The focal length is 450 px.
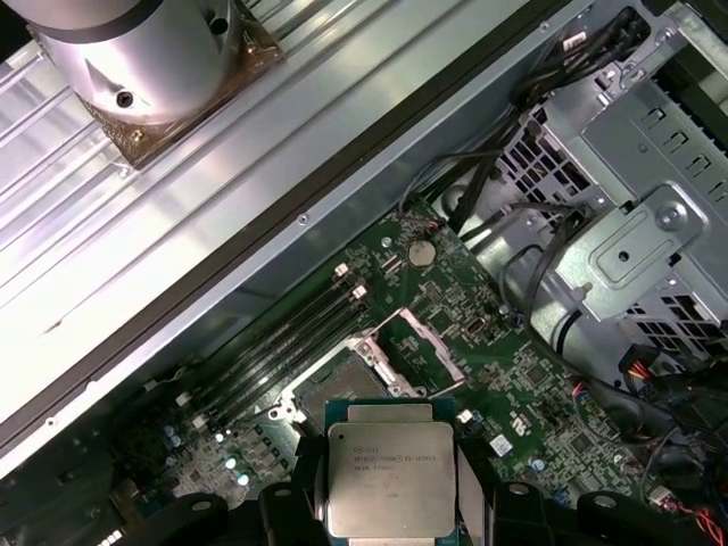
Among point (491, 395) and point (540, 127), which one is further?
point (491, 395)

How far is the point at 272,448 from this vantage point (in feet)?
1.08

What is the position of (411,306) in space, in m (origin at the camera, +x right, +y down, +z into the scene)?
(0.035, 0.020, 0.338)

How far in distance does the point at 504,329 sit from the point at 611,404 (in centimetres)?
10.1

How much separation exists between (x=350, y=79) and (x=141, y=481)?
0.35m

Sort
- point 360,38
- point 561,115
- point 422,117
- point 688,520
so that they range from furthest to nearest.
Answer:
1. point 360,38
2. point 688,520
3. point 561,115
4. point 422,117

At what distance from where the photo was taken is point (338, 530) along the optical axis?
14.5 centimetres

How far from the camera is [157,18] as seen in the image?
0.29 m

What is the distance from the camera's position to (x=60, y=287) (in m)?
0.37

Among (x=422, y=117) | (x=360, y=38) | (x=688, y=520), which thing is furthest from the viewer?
(x=360, y=38)

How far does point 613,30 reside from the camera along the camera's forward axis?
0.23 meters

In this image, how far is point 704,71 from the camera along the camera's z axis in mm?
246

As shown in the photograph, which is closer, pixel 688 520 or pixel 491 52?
pixel 491 52

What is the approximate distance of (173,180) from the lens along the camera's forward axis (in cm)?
37.6

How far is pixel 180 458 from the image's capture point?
332mm

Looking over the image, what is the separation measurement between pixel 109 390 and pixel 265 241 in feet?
0.30

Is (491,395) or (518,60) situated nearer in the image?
(518,60)

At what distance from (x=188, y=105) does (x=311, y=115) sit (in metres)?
0.10

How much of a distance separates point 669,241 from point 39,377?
467 millimetres

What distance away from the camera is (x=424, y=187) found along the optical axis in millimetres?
353

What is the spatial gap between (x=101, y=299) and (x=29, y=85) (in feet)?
0.66

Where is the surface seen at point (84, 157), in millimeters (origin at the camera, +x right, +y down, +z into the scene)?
(-239, -104, 380)

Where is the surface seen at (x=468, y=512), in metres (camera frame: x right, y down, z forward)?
(0.030, 0.066, 0.127)
